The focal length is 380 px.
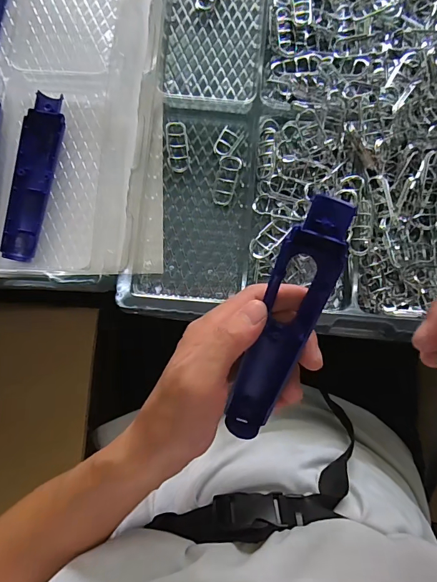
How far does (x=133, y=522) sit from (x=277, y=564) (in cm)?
14.5

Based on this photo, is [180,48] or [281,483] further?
[180,48]

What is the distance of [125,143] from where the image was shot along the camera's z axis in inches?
15.53

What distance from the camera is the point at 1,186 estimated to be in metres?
0.388

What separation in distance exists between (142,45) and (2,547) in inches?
19.11

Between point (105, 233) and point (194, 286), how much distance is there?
0.101m

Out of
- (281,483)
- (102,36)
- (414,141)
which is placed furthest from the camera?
(102,36)

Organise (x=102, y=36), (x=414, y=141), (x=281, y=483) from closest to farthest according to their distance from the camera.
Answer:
(x=281, y=483)
(x=414, y=141)
(x=102, y=36)

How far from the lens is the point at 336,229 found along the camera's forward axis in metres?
0.222

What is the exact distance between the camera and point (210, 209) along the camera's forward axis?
38.4 centimetres

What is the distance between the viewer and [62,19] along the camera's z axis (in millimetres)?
406

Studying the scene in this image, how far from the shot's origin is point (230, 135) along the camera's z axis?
1.279 ft

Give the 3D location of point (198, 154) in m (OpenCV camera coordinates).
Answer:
(-0.021, -0.142, 0.392)

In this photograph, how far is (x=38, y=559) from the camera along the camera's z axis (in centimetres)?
28.0

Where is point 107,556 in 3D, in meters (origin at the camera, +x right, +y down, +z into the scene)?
(-0.087, 0.207, 0.295)

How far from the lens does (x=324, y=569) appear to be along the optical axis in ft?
0.824

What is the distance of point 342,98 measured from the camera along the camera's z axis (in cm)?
37.1

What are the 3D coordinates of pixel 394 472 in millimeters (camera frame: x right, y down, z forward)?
(197, 204, 423)

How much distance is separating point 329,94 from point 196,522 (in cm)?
41.1

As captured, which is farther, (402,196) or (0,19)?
(0,19)

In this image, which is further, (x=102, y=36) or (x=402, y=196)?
(x=102, y=36)

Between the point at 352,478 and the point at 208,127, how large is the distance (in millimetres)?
368

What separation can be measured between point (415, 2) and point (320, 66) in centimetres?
13.4
